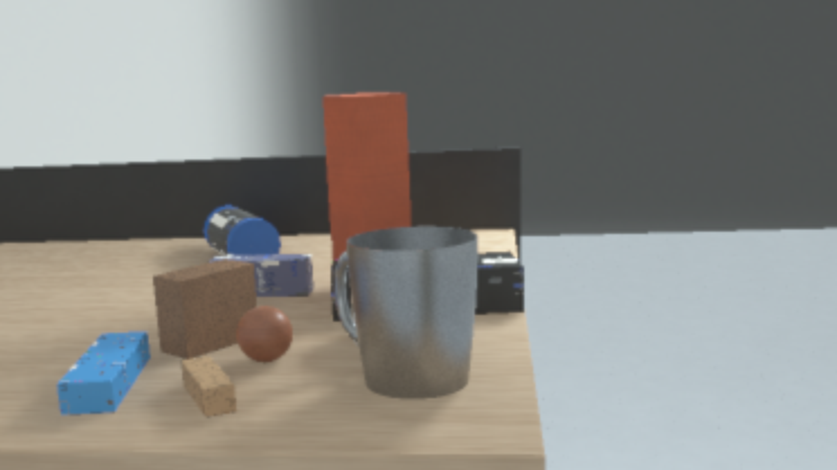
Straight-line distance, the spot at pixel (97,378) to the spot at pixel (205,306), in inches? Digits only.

5.8

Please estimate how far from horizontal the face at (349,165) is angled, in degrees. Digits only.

90

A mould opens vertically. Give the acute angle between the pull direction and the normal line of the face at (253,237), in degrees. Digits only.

90

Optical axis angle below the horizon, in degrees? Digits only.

10

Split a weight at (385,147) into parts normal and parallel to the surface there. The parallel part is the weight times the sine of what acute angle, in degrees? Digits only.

90

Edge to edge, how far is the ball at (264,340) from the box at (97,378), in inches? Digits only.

3.1

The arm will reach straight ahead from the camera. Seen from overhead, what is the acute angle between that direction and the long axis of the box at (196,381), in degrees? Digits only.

25

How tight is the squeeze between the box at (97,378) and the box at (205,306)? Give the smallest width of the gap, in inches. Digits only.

0.6

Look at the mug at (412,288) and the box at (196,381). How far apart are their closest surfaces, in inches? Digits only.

3.9

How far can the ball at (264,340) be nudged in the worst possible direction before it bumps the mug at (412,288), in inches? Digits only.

1.8

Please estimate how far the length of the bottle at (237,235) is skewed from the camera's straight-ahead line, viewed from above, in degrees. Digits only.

25

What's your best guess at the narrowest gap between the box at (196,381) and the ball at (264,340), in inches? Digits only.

1.5

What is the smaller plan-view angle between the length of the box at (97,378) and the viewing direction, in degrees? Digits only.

4

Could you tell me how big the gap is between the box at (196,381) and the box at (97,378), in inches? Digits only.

1.6

